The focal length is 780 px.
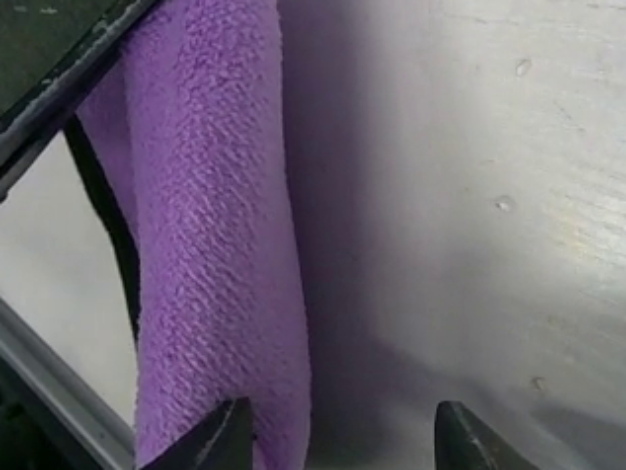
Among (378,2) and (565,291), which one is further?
(378,2)

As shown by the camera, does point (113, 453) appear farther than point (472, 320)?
Yes

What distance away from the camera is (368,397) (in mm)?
195

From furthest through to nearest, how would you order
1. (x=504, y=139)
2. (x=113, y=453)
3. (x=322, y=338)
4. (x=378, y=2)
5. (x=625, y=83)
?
(x=113, y=453) > (x=322, y=338) > (x=378, y=2) > (x=504, y=139) > (x=625, y=83)

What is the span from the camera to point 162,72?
0.505ft

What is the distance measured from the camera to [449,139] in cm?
15.7

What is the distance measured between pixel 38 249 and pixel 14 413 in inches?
4.23

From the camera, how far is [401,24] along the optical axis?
16.3cm

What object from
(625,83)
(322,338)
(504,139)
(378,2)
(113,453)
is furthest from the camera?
(113,453)

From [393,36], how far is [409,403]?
8.3cm

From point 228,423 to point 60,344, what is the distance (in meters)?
0.297

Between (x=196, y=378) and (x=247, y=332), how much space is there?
13mm

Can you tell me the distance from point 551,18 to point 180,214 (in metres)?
0.075

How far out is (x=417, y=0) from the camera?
15.8cm

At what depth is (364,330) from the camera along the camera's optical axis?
7.52 inches

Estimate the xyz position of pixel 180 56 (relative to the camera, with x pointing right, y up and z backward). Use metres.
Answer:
(-0.025, 0.033, -0.152)

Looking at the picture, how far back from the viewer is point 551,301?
14.3cm

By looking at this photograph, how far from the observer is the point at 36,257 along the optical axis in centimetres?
40.3

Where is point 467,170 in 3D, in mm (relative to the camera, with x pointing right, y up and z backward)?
(30, 12, -155)

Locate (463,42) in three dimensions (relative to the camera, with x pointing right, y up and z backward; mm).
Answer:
(28, 36, -150)

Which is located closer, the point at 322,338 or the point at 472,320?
the point at 472,320

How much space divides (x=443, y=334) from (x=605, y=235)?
0.158ft

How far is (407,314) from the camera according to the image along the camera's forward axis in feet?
0.581
